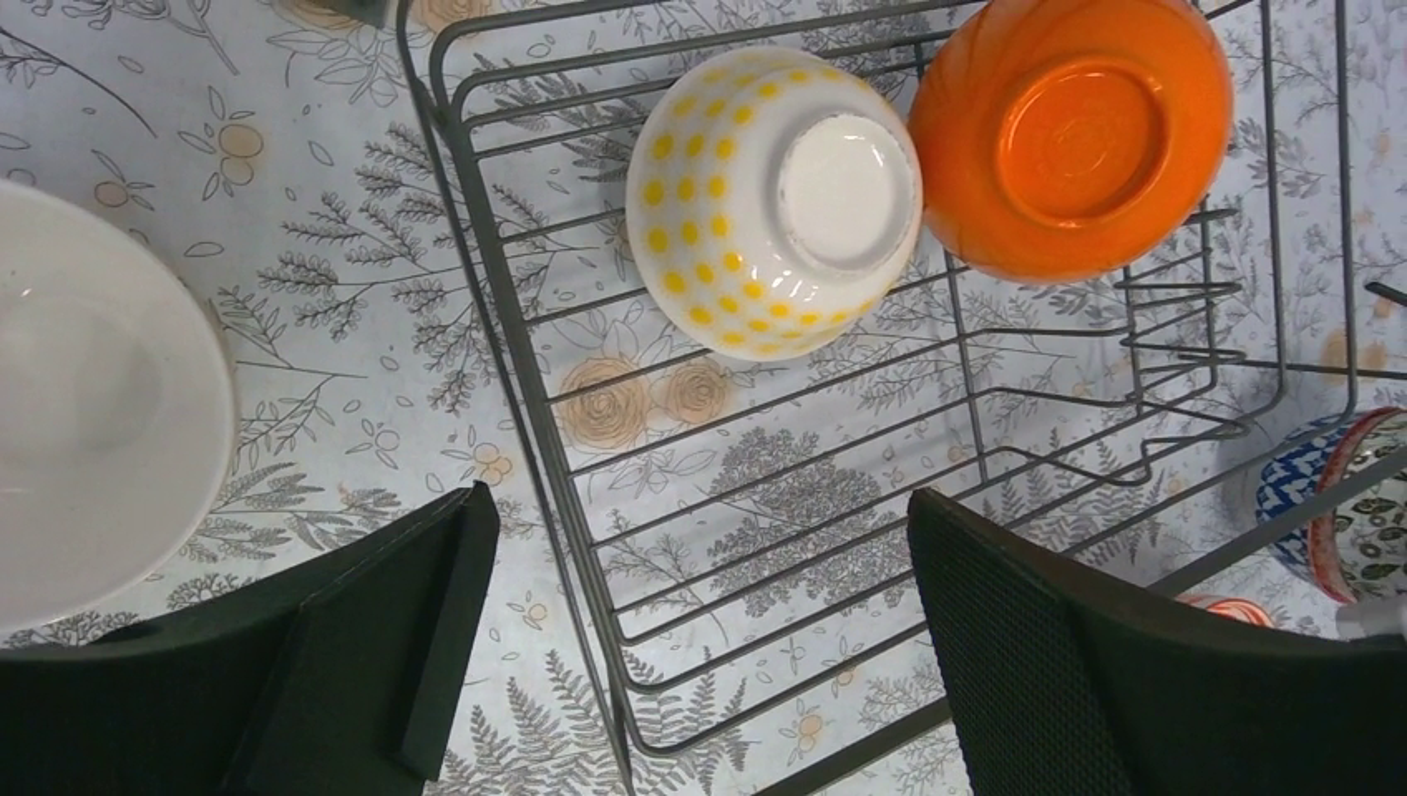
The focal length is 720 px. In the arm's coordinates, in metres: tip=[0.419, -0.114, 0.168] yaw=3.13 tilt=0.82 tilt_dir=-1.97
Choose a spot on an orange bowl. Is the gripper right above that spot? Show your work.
Orange bowl: at (1072, 103)
Spot straight below the gripper: (558, 407)
Gap right in the picture ≈ 0.154 m
Gap up in the picture ≈ 0.108 m
Picture right, in the arm's axes = (cos(yaw), sin(yaw)) = (cos(3.13), sin(3.13)) = (-1.000, 0.012)
Picture up, in the arm's axes = (-sin(yaw), cos(yaw)) = (-0.012, -1.000)
Move = gap right * picture right + gap up * picture up = 0.154 * (-1.000, 0.012) + 0.108 * (-0.012, -1.000) = (-0.155, -0.106) m
Target = tip + move = (0.419, -0.114) + (-0.155, -0.106) = (0.264, -0.220) m
Length of the move = sqrt((-0.155)^2 + (-0.106)^2) = 0.188 m
Lined up (within 0.02 m)? 0.188 >= 0.02, so no
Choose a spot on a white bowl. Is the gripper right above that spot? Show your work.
White bowl: at (115, 368)
Spot straight below the gripper: (558, 407)
Gap right in the picture ≈ -0.147 m
Gap up in the picture ≈ 0.019 m
Picture right, in the arm's axes = (cos(yaw), sin(yaw)) = (cos(3.13), sin(3.13)) = (-1.000, 0.012)
Picture up, in the arm's axes = (-sin(yaw), cos(yaw)) = (-0.012, -1.000)
Move = gap right * picture right + gap up * picture up = -0.147 * (-1.000, 0.012) + 0.019 * (-0.012, -1.000) = (0.147, -0.021) m
Target = tip + move = (0.419, -0.114) + (0.147, -0.021) = (0.566, -0.135) m
Length of the move = sqrt(0.147^2 + (-0.021)^2) = 0.148 m
Lined up (within 0.02 m)? 0.148 >= 0.02, so no
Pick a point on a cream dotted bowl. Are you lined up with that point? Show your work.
Cream dotted bowl: at (774, 191)
Spot straight below the gripper: (558, 407)
Gap right in the picture ≈ 0.056 m
Gap up in the picture ≈ 0.077 m
Picture right, in the arm's axes = (cos(yaw), sin(yaw)) = (cos(3.13), sin(3.13)) = (-1.000, 0.012)
Picture up, in the arm's axes = (-sin(yaw), cos(yaw)) = (-0.012, -1.000)
Move = gap right * picture right + gap up * picture up = 0.056 * (-1.000, 0.012) + 0.077 * (-0.012, -1.000) = (-0.057, -0.076) m
Target = tip + move = (0.419, -0.114) + (-0.057, -0.076) = (0.362, -0.190) m
Length of the move = sqrt((-0.057)^2 + (-0.076)^2) = 0.095 m
Lined up (within 0.02 m)? 0.095 >= 0.02, so no
